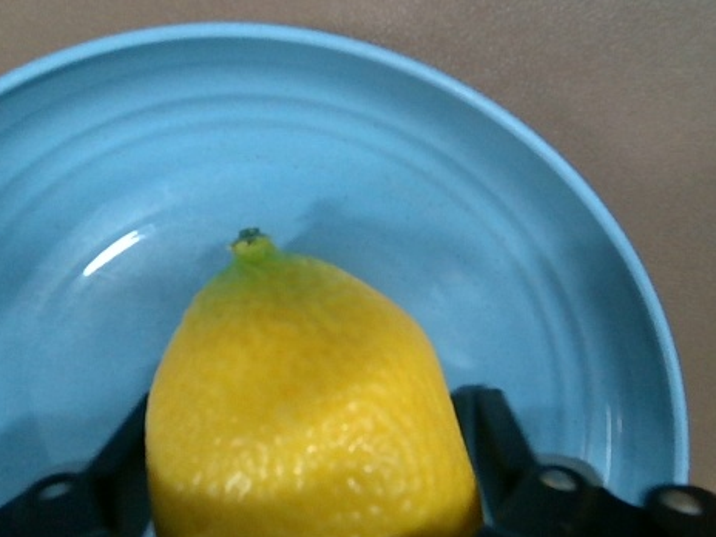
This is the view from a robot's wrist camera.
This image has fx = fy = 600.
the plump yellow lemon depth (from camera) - 9.2 cm
